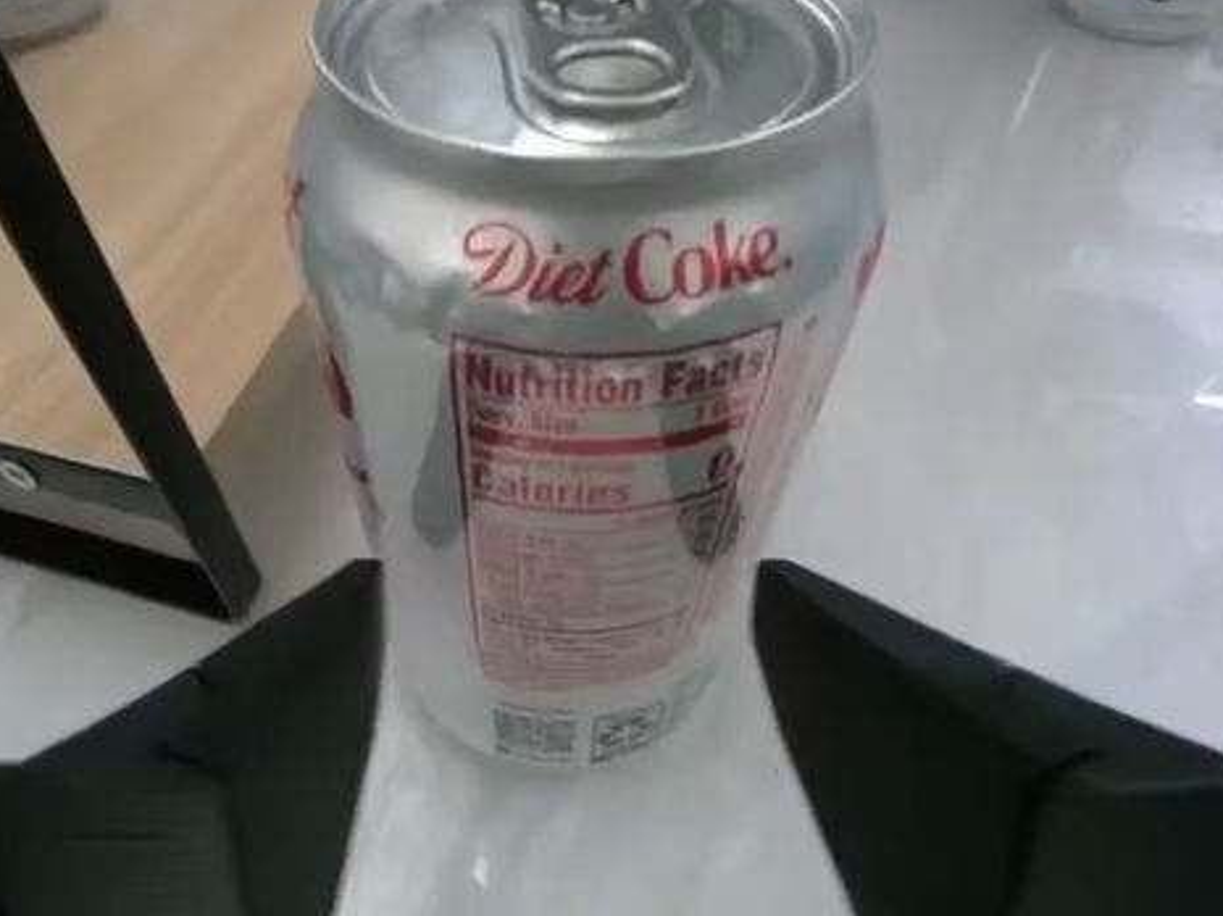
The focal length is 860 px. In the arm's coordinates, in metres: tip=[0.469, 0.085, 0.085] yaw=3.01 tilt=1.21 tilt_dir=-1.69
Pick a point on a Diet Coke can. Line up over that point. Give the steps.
Diet Coke can: at (593, 364)
Where the gripper would land: (570, 601)
Error right in the picture ≈ 0.002 m
Error up in the picture ≈ -0.004 m
Picture right, in the arm's axes = (cos(yaw), sin(yaw)) = (cos(3.01), sin(3.01)) = (-0.991, 0.131)
Picture up, in the arm's axes = (-sin(yaw), cos(yaw)) = (-0.131, -0.991)
Move = error right × picture right + error up × picture up = 0.002 × (-0.991, 0.131) + (-0.004) × (-0.131, -0.991) = (-0.001, 0.004) m
Goal = tip + move = (0.469, 0.085) + (-0.001, 0.004) = (0.468, 0.089) m
Length of the move = √((-0.001)² + 0.004²) = 0.004 m
Lined up before moving (within 0.02 m)? 0.004 < 0.02, so yes
